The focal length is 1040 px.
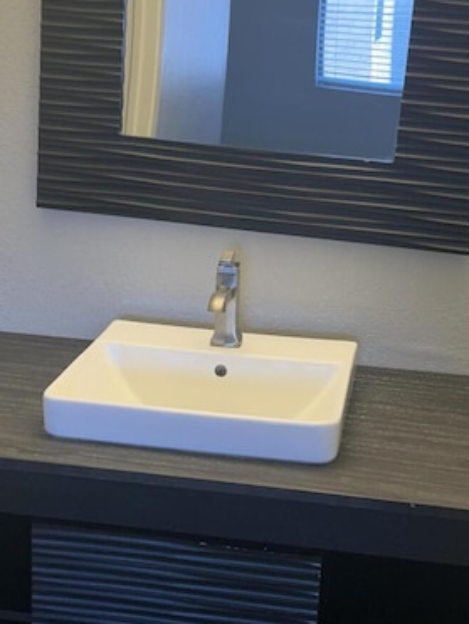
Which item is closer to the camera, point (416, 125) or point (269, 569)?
point (269, 569)

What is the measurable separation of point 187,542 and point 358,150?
78 centimetres

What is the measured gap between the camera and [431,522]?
4.90 feet

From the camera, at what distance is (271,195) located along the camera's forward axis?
6.37ft

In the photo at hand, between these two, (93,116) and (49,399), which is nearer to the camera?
(49,399)

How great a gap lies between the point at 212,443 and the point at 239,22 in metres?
0.78

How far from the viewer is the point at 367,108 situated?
187cm

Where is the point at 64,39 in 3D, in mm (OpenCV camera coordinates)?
(-316, -508, 1941)

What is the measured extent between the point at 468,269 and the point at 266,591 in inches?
28.9

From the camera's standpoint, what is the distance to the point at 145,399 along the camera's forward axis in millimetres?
1882

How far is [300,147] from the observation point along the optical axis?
1909 millimetres

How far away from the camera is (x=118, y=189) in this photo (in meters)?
2.00

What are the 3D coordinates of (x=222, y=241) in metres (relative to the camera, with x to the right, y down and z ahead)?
(-0.02, -0.14, 2.01)

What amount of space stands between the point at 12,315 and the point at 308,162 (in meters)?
0.68

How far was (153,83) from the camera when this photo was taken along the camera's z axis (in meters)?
1.94

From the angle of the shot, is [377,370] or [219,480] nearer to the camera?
[219,480]

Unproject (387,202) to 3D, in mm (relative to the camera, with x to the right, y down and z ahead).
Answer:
(281, -201, 1905)

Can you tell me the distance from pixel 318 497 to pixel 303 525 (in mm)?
54

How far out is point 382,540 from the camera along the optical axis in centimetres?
151

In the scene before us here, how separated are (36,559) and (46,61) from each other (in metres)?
0.92

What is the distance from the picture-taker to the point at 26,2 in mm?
1959
